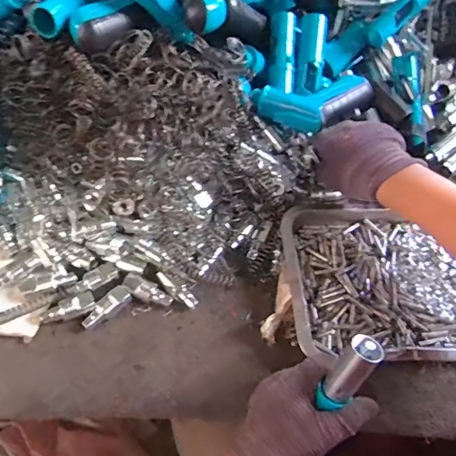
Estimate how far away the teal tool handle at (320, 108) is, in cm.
54.0
